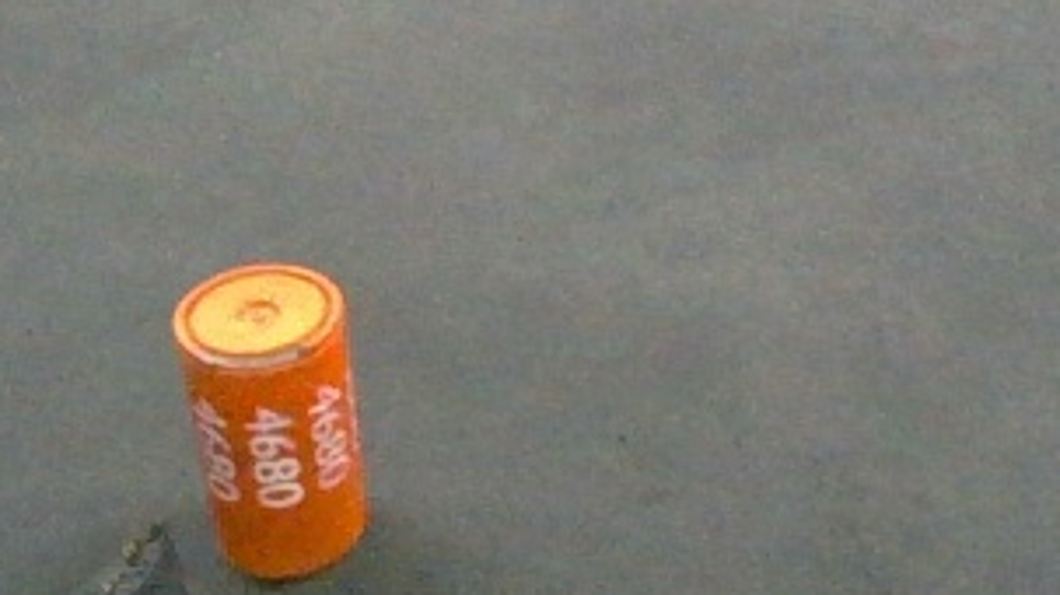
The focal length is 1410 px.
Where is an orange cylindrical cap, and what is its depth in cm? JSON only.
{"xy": [257, 330], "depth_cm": 37.3}
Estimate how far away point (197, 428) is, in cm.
38.0
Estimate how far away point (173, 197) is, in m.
0.605
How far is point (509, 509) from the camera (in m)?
0.432
